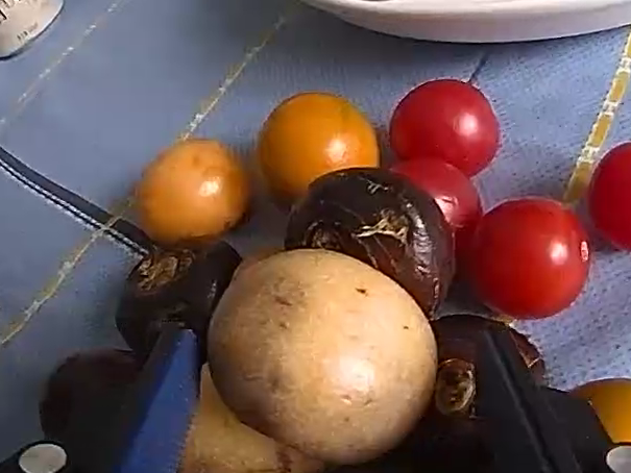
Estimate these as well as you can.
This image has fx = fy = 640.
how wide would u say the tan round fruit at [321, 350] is Something like 4.3cm.
